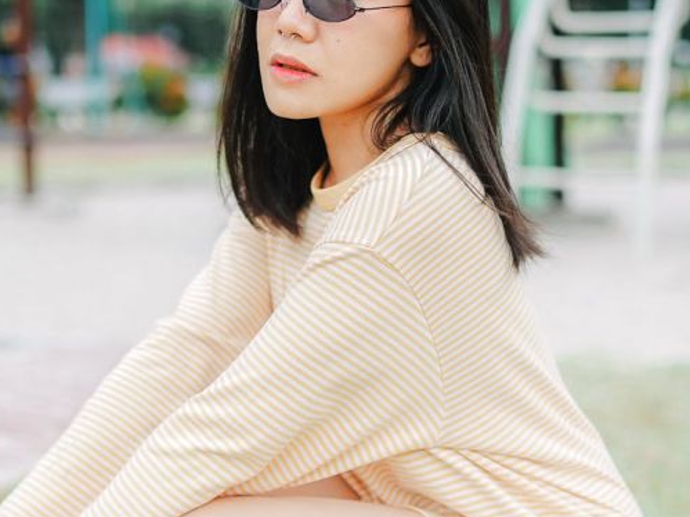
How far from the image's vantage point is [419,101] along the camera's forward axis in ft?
5.32

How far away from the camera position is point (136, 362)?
1.91 metres

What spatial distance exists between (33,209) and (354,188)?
6.93 meters

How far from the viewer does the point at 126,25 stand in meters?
27.1

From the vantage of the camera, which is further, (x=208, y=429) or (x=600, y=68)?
(x=600, y=68)

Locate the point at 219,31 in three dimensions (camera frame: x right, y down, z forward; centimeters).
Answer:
(-243, -439, 2617)

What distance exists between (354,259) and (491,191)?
0.22 meters

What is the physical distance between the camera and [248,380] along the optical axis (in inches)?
58.7

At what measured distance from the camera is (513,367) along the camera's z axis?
158cm

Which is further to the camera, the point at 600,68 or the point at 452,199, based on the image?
the point at 600,68

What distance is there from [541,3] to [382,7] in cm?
481

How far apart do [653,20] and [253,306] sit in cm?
478

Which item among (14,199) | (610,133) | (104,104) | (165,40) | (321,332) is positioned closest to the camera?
(321,332)

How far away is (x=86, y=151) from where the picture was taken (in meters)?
14.8

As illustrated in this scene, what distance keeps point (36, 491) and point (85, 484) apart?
2.6 inches

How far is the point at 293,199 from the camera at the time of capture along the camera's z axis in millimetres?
1847

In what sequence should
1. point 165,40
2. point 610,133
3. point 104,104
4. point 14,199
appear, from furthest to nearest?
point 165,40 → point 104,104 → point 610,133 → point 14,199

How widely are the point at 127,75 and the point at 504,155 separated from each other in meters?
20.4

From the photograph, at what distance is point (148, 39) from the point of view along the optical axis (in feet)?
87.6

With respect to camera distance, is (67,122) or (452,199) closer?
(452,199)

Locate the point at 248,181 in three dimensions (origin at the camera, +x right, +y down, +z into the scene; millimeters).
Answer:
(-133, -106, 1869)

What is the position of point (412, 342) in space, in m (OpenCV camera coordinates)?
(0.07, 0.09, 1.49)

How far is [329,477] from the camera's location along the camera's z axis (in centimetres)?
172
